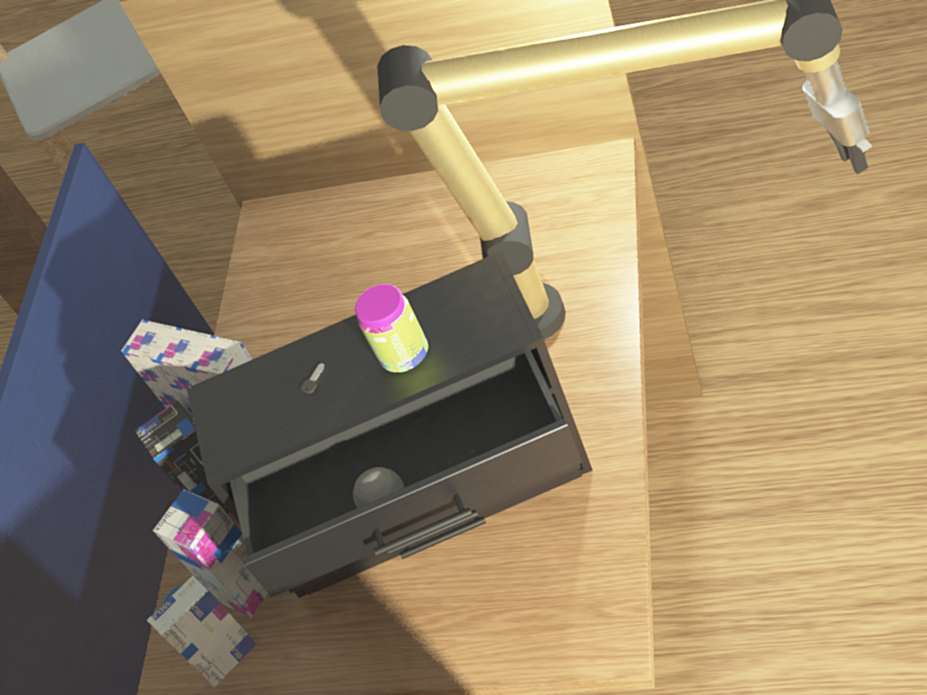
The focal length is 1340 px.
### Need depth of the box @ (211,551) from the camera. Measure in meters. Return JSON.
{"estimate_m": 1.84}

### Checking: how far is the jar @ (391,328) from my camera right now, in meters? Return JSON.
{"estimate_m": 1.67}

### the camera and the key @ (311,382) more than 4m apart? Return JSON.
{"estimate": false}

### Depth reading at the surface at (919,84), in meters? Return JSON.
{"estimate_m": 3.33}

